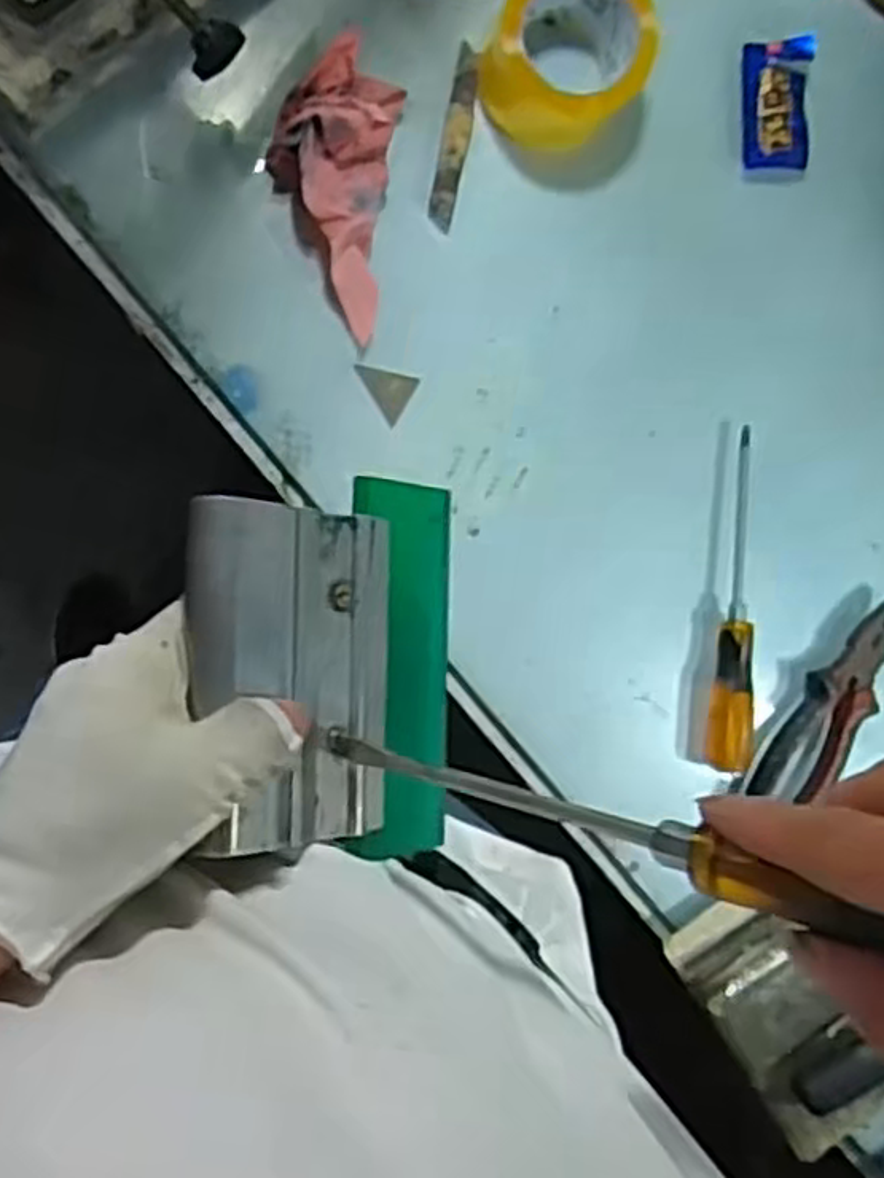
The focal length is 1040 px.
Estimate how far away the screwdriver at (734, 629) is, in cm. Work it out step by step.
Edges: (750, 428), (717, 772)
Physical size across the line of sight ≈ 24.6 cm
Size in pixels = √((750 − 717)² + (772 − 428)²) = 346 px
Distance from the camera = focal length × physical size / size in pixels = 1040 × 24.6 / 346 = 73.9 cm
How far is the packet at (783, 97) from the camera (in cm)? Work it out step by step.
Edges: (781, 39), (774, 178)
Physical size across the line of sight ≈ 9.9 cm
Size in pixels = √((781 − 774)² + (178 − 39)²) = 139 px
Distance from the camera = focal length × physical size / size in pixels = 1040 × 9.9 / 139 = 74.1 cm
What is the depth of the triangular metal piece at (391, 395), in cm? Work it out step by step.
Edges: (358, 378), (420, 379)
Physical size across the line of sight ≈ 4.3 cm
Size in pixels = √((420 − 358)² + (379 − 378)²) = 62 px
Distance from the camera = focal length × physical size / size in pixels = 1040 × 4.3 / 62 = 72.1 cm
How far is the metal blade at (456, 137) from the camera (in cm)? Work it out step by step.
Edges: (474, 51), (435, 227)
Physical size across the line of sight ≈ 12.5 cm
Size in pixels = √((474 − 435)² + (227 − 51)²) = 180 px
Distance from the camera = focal length × physical size / size in pixels = 1040 × 12.5 / 180 = 72.2 cm
